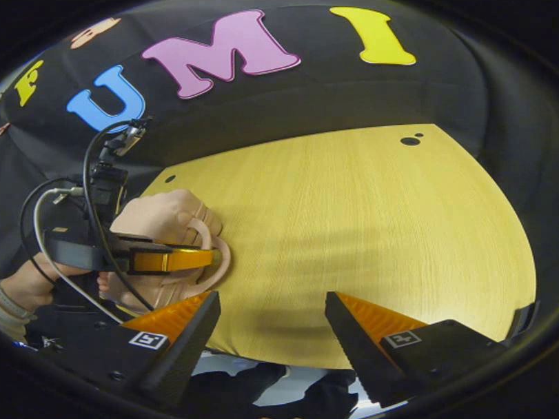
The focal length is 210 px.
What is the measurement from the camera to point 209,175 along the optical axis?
25.71 inches

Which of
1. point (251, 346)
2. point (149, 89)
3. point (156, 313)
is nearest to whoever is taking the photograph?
point (156, 313)

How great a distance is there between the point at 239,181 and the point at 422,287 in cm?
50.5

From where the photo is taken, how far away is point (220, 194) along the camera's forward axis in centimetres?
54.7

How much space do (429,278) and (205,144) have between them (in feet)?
2.62

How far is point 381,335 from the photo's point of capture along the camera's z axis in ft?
0.24

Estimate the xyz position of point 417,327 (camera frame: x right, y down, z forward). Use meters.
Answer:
(0.079, 0.070, 0.074)

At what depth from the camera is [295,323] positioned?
0.25m

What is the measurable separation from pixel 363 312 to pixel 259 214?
352 millimetres

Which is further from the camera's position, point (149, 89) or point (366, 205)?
point (149, 89)

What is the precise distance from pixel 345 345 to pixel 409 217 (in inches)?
11.77

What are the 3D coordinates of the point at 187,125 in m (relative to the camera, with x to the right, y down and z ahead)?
(-0.315, -0.349, 0.627)

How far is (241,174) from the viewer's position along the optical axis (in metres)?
0.59

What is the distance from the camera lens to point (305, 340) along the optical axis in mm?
226

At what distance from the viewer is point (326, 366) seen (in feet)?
0.61

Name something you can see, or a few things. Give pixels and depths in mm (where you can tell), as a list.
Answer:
- suitcase (163, 221)
- handle (222, 267): 335 mm

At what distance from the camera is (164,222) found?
32.3 centimetres

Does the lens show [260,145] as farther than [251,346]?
Yes
